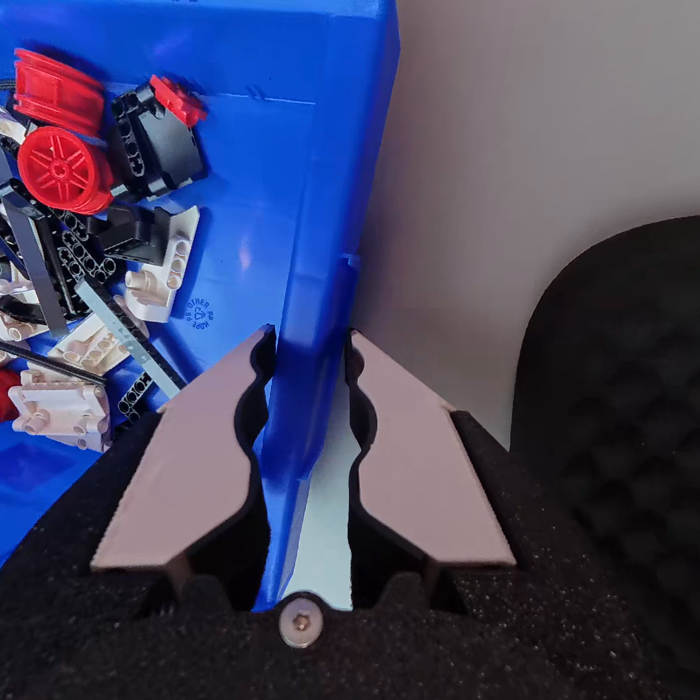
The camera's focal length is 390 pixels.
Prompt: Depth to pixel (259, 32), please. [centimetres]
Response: 11.8 centimetres, roughly.

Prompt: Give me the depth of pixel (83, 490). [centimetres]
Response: Approximately 6.8 centimetres.

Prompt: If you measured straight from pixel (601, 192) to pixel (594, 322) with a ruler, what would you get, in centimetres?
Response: It's about 4.7 centimetres.

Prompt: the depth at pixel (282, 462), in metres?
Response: Its depth is about 0.136 metres.

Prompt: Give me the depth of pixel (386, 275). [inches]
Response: I'd say 6.5 inches.

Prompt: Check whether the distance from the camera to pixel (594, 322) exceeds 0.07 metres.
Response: Yes.

